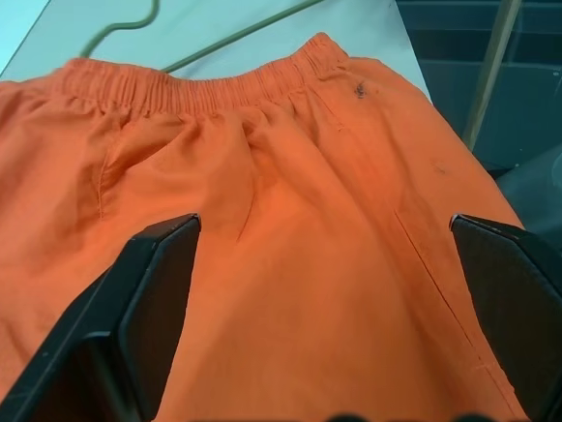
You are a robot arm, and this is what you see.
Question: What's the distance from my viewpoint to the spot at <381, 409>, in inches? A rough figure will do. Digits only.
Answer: 5

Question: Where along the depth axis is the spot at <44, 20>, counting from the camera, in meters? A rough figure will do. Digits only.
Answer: 0.42

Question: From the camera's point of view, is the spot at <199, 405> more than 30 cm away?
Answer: Nope

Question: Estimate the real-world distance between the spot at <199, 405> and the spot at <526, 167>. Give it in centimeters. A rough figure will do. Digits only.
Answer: 39

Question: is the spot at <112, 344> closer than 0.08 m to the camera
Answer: Yep

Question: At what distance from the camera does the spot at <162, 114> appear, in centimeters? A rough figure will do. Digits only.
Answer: 23

